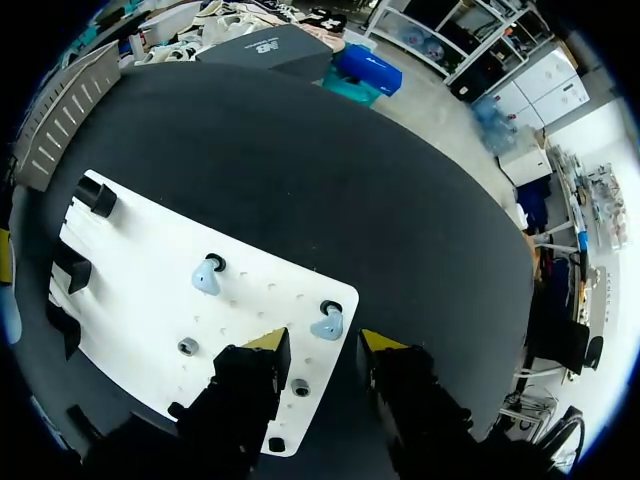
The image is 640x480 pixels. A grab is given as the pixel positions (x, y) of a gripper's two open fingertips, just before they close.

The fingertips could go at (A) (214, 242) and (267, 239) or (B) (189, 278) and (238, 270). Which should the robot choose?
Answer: B

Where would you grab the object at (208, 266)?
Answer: [[189, 281], [241, 277]]

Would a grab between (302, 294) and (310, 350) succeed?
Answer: Yes

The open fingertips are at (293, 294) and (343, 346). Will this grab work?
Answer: Yes

